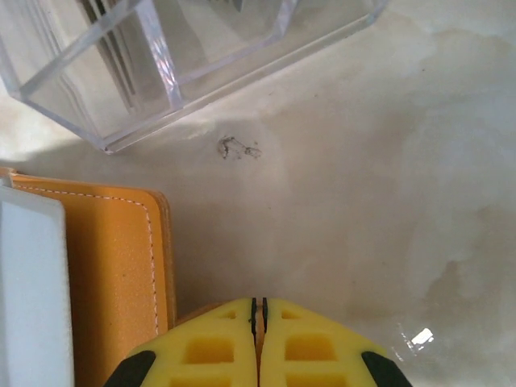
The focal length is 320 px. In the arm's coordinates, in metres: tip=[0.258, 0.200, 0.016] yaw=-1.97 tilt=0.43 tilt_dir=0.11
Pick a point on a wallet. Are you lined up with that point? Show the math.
Wallet: at (118, 241)
Going straight down, the gripper lands at: (265, 304)
Error right in the image ≈ -0.034 m
Error up in the image ≈ 0.025 m
Image right, in the arm's axes = (cos(yaw), sin(yaw)) = (cos(-1.97), sin(-1.97)) = (-0.389, -0.921)
Image up, in the arm's axes = (-sin(yaw), cos(yaw)) = (0.921, -0.389)
Move = error right · image right + error up · image up = -0.034 · (-0.389, -0.921) + 0.025 · (0.921, -0.389) = (0.036, 0.022) m
New position = tip + move = (0.258, 0.200) + (0.036, 0.022) = (0.294, 0.222) m
Length of the move = √(0.036² + 0.022²) = 0.042 m
Lined up (within 0.02 m)? 0.042 ≥ 0.02, so no
